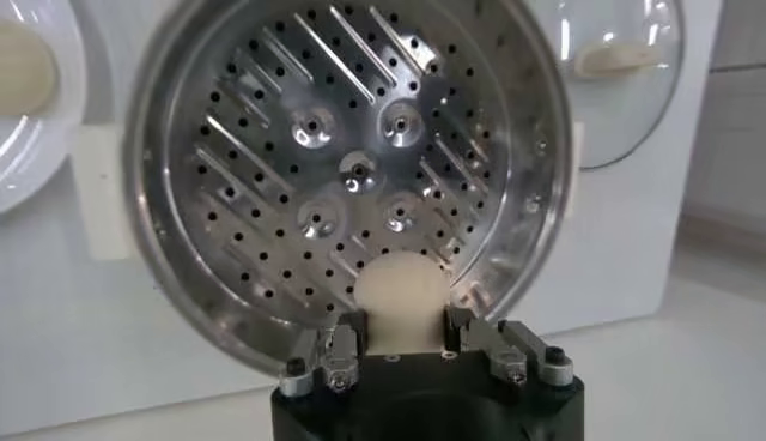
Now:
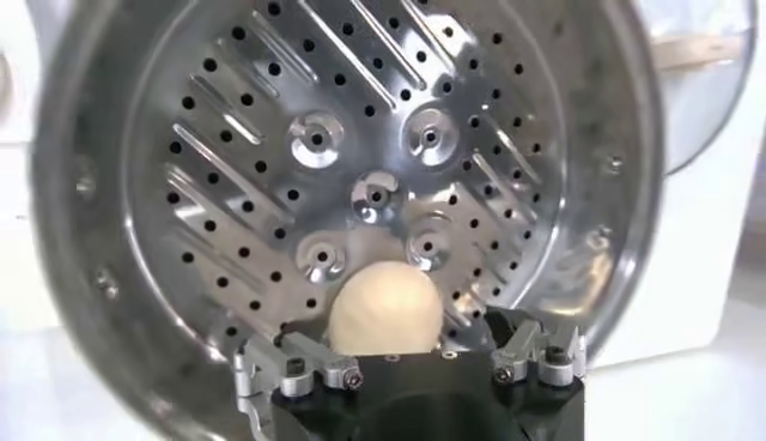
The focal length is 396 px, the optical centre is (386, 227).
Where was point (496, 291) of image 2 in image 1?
[456, 250]
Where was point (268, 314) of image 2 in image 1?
[274, 263]
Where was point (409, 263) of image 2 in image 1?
[385, 225]
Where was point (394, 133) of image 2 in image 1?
[373, 121]
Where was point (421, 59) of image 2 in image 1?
[393, 64]
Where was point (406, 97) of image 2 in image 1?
[381, 93]
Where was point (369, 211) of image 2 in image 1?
[352, 182]
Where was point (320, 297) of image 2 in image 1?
[314, 251]
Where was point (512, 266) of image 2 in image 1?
[469, 230]
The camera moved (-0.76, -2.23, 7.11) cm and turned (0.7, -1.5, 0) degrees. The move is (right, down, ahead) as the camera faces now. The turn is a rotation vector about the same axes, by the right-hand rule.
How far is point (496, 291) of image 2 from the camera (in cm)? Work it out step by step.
Same point in image 1: (456, 250)
Lens distortion: small
Corrected for the turn = (456, 250) rotated by (-0.7, 1.5, 0) degrees = (467, 255)
Shift in y = 255 - 291 = -36 px
Pixels from centre = 255 - 227 = 28 px
Depth = (focal length × move down - pixels from centre × move ahead) / shift = (396 × (-2.23) - 28 × 7.11) / (-36) = (-883.08 - 199.08) / (-36) = -1082.16 / (-36) = 30.1 cm
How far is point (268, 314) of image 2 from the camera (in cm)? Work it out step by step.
Same point in image 1: (274, 263)
Lens distortion: small
Corrected for the turn = (274, 263) rotated by (-0.7, 1.5, 0) degrees = (285, 268)
Shift in y = 268 - 314 = -46 px
Pixels from centre = 268 - 227 = 41 px
Depth = (focal length × move down - pixels from centre × move ahead) / shift = (396 × (-2.23) - 41 × 7.11) / (-46) = (-883.08 - 291.51) / (-46) = -1174.59 / (-46) = 25.5 cm
